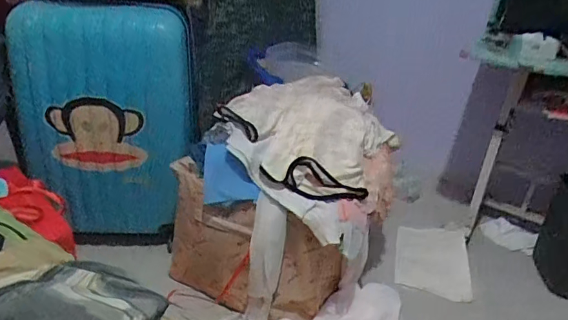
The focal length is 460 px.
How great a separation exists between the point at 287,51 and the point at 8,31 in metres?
0.823

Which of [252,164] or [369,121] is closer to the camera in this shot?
[252,164]

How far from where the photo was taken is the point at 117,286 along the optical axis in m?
0.368

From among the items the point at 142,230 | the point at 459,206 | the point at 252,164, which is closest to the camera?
the point at 252,164

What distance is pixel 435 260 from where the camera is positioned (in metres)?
1.400

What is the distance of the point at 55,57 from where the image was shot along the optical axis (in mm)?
1006

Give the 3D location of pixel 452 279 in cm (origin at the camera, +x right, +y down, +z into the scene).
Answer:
(50.9, 36.1, 138.9)

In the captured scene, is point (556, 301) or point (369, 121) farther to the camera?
point (556, 301)

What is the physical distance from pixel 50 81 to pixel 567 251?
135.7cm

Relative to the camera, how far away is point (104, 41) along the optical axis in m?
0.981

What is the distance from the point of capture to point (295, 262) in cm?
100.2

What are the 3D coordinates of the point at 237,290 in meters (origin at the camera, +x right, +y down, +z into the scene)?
(-0.106, 0.299, 1.057)

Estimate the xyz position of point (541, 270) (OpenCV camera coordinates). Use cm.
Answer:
(69.5, 29.7, 124.4)

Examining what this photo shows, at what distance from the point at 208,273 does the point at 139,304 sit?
781mm

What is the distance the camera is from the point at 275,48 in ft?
5.170

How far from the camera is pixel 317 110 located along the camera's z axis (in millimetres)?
1017

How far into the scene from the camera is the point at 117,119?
106.6 cm

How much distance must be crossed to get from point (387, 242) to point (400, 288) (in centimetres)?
18.1

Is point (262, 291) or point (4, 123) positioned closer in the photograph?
point (262, 291)

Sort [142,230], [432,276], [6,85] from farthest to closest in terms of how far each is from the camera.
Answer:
[432,276] > [142,230] > [6,85]

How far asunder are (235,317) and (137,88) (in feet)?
1.894

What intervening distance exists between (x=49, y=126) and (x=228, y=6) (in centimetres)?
67.1

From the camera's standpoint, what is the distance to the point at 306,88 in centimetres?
113.8
